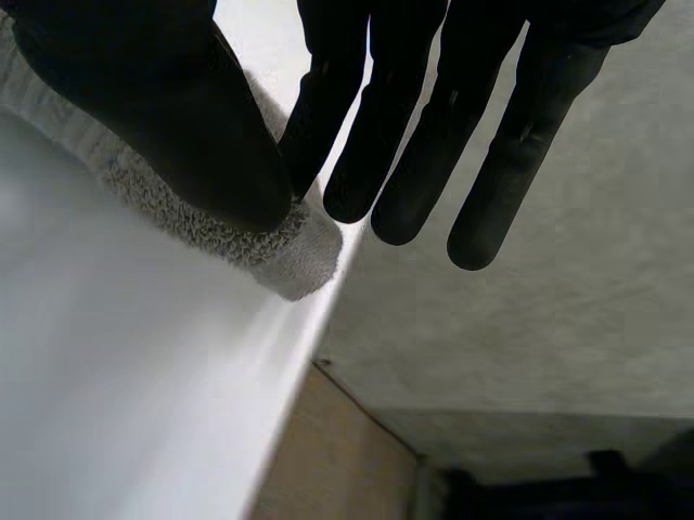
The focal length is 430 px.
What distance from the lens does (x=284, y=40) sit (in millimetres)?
342

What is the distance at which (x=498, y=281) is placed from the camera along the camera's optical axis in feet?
2.784

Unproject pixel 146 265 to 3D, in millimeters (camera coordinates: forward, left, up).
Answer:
(181, 84, -4)

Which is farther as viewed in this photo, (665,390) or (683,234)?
(665,390)

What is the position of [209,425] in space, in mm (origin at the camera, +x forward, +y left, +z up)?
(179, 56, -71)

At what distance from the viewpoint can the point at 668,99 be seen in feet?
1.901

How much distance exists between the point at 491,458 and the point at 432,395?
0.323 meters

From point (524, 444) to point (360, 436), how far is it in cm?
45.0

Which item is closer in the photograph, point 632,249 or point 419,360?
point 632,249

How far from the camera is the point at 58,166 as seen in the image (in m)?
0.162

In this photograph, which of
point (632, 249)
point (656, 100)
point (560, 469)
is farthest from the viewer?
point (560, 469)

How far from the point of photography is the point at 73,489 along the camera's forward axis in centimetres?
13.5

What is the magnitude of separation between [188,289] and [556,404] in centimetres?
107.6

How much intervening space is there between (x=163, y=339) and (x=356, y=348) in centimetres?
96.3

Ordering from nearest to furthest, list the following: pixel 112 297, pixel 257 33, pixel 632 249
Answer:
pixel 112 297 → pixel 257 33 → pixel 632 249

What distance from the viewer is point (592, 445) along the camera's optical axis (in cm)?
108.7

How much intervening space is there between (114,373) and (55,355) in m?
0.020

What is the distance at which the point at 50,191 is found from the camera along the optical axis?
158 mm

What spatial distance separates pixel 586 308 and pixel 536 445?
530 mm

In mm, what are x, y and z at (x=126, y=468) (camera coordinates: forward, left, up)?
(149, 76, -75)

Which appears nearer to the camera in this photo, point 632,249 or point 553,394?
point 632,249

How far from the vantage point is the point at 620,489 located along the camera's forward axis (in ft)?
3.586

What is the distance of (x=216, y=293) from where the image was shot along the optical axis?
204 mm
